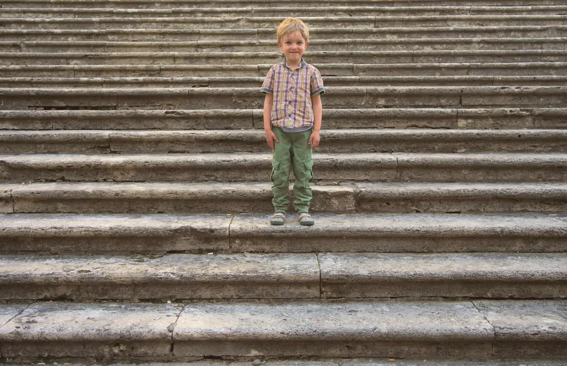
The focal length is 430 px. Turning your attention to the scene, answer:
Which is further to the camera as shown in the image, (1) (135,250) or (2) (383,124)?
(2) (383,124)

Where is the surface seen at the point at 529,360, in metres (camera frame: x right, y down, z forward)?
(1.41, 1.01, 2.45)

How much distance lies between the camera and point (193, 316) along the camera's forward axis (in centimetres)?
261

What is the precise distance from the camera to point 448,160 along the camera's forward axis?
12.1ft

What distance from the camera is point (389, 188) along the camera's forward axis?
3.45 m

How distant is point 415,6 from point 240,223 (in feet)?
16.5

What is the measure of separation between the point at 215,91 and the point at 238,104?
0.92 ft

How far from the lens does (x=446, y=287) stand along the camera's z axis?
2.79 metres

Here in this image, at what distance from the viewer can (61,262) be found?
295 cm

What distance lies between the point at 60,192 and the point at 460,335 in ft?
9.98

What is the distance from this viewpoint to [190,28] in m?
6.11

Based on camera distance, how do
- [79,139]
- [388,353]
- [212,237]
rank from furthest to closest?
[79,139]
[212,237]
[388,353]

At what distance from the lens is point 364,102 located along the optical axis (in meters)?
4.72

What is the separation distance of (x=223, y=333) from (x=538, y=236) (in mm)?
2285

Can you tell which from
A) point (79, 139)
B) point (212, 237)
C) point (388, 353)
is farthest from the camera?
point (79, 139)

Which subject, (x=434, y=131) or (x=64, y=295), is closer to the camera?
(x=64, y=295)

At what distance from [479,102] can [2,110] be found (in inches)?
200

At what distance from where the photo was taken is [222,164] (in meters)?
3.71

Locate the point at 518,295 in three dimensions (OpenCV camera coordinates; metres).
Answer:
(1.53, 0.73, 2.78)

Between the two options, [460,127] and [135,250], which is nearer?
[135,250]

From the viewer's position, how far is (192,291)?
279 centimetres

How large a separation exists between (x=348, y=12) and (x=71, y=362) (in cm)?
580

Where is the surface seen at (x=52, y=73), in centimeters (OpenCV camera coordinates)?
(-290, -138, 539)
